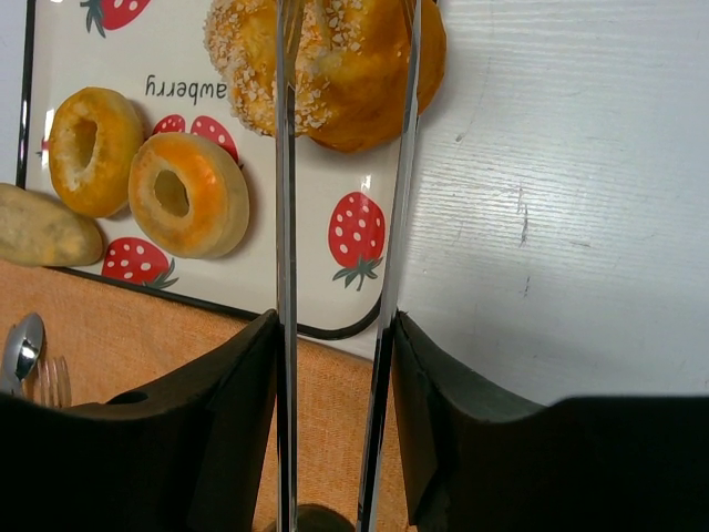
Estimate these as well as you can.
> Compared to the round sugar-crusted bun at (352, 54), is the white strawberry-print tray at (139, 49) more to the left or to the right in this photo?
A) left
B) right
A)
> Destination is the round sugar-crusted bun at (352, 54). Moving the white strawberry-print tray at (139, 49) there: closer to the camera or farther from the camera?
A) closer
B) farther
A)
